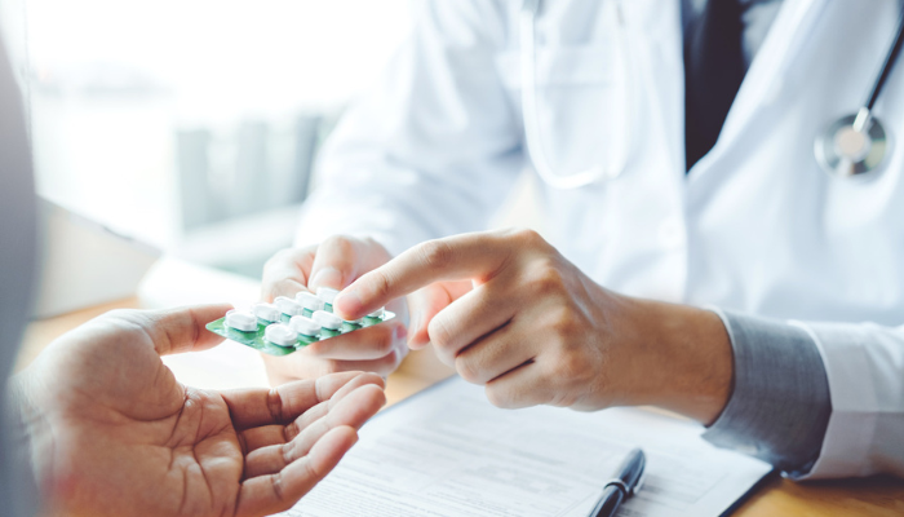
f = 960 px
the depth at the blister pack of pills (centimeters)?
43.7 centimetres.

